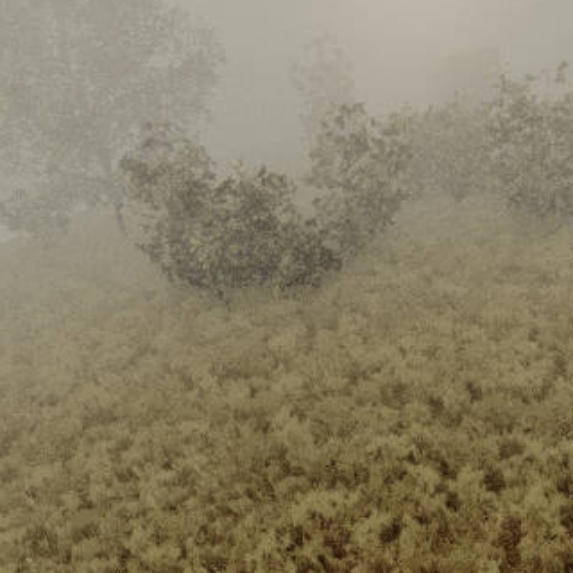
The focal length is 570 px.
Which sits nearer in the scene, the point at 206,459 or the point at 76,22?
the point at 206,459

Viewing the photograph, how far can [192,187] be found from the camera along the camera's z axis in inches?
551

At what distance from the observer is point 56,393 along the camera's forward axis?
39.3ft

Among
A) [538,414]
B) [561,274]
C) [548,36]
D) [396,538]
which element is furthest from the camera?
[548,36]

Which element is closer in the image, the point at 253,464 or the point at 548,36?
the point at 253,464

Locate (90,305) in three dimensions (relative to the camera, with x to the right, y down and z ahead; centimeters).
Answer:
(-571, 64, 1765)

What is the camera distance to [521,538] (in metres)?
5.67

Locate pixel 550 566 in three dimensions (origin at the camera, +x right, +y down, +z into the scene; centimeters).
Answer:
(273, 289, 545)

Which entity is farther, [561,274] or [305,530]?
[561,274]

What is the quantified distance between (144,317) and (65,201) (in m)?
15.2

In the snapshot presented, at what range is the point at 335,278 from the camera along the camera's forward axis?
15.6 metres

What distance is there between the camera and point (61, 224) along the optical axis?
26.7 meters

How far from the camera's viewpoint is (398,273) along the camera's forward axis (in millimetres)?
14489

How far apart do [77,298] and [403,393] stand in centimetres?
1260

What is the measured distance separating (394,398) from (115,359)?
6.54m

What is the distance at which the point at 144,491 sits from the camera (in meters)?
8.09

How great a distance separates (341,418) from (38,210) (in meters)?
21.1

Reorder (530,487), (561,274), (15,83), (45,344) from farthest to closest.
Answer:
1. (15,83)
2. (45,344)
3. (561,274)
4. (530,487)

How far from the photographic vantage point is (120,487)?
8.49 meters

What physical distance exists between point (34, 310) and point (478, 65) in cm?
3263

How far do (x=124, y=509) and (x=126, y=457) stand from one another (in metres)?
1.15

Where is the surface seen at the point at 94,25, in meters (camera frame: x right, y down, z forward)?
(-7.37, -10.07, 24.22)
